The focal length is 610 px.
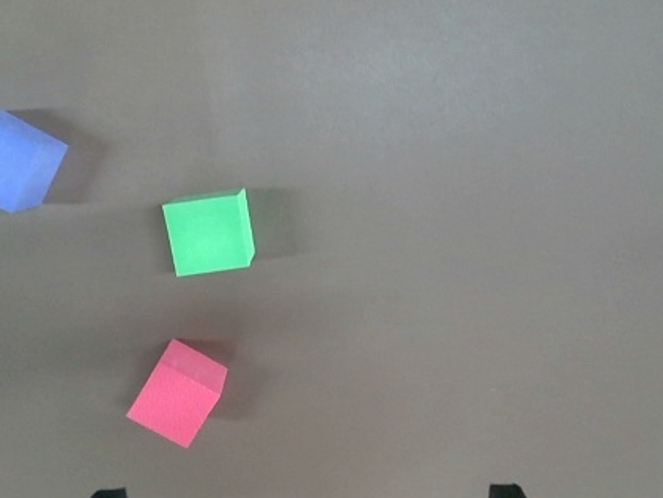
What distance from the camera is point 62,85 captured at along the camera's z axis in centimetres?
53.0

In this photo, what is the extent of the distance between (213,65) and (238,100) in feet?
0.12

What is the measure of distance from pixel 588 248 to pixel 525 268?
0.06 metres

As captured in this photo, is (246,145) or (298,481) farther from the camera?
(298,481)

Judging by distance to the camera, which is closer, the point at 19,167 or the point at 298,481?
the point at 19,167

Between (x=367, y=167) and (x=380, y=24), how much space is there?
12.3cm

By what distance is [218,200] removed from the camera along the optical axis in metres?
0.50

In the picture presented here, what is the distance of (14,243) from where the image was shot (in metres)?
0.55

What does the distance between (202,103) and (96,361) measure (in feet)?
0.85

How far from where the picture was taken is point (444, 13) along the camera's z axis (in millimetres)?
532

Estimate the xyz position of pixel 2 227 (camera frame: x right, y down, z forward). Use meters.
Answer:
(-0.293, -0.019, 0.549)

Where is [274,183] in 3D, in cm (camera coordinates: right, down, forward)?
(-5.1, -5.8, 55.3)

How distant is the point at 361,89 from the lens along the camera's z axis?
541 mm

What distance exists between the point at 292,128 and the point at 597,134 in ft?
0.92

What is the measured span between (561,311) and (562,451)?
15.4 cm

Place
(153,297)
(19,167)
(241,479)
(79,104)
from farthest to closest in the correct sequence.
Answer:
(241,479) → (153,297) → (79,104) → (19,167)

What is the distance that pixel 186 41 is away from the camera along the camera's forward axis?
527 mm

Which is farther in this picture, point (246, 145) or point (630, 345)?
point (630, 345)

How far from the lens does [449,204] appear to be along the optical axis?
22.19 inches

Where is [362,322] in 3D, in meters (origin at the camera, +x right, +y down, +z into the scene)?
(0.030, 0.070, 0.581)

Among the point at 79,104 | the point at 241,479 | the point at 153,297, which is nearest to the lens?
the point at 79,104

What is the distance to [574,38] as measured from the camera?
1.773 ft

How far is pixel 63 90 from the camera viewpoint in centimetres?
53.1
